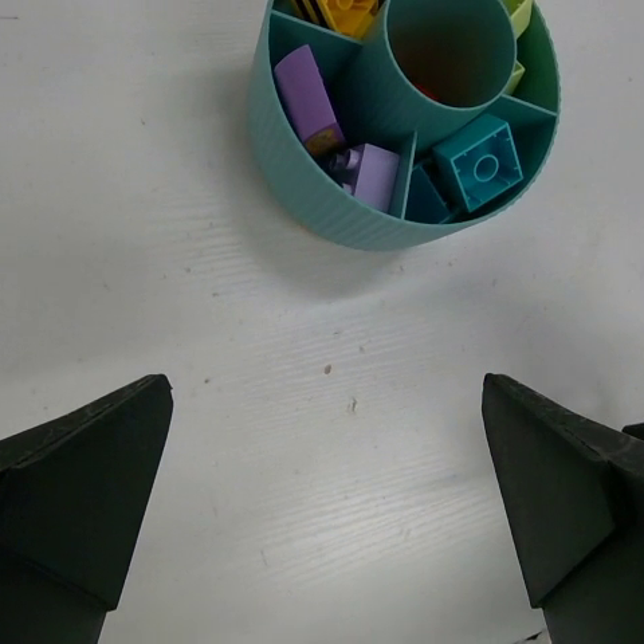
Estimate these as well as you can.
which way to nudge the arm for the purple brick near x=295, y=74, left or right -> left
Advance the TCP 6 cm along its approach direction: would it remain short of the purple brick near x=295, y=74? Return a boolean. -> true
